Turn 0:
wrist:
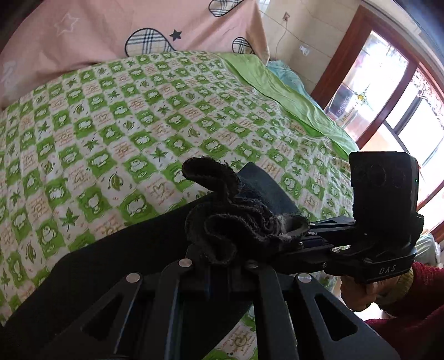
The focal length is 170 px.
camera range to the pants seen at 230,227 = 8.4 centimeters
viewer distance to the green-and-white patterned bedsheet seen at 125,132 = 24.7 centimeters
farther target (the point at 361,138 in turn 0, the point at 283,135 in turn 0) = the point at 361,138 in turn 0
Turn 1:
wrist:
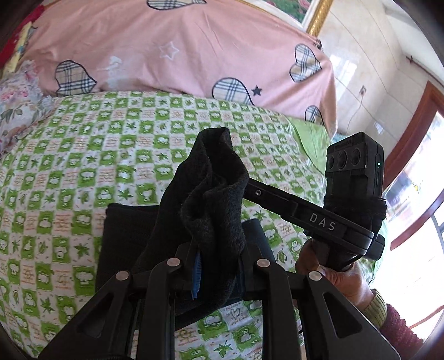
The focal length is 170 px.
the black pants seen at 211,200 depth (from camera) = 8.7 centimeters
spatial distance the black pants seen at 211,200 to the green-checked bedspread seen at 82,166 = 32.1 centimeters
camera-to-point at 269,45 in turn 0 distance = 96.7 centimeters
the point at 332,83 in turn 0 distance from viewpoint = 126.0 centimeters
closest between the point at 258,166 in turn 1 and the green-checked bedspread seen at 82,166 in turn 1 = the green-checked bedspread seen at 82,166 in turn 1
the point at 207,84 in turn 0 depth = 39.4 centimeters
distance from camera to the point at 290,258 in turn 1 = 27.4 centimeters
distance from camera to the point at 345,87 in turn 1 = 85.2 centimeters
